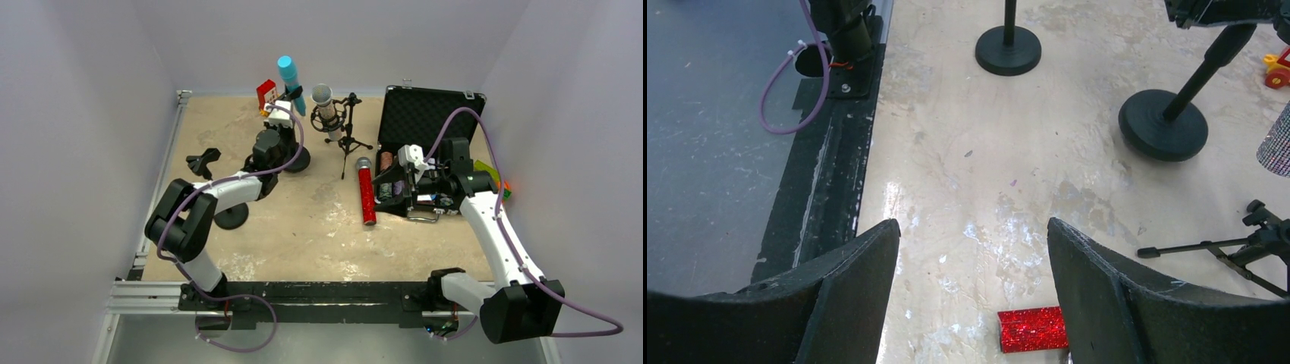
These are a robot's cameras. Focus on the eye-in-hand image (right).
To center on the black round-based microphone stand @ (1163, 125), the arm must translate right.
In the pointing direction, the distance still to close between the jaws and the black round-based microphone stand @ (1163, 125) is 26.4 cm.
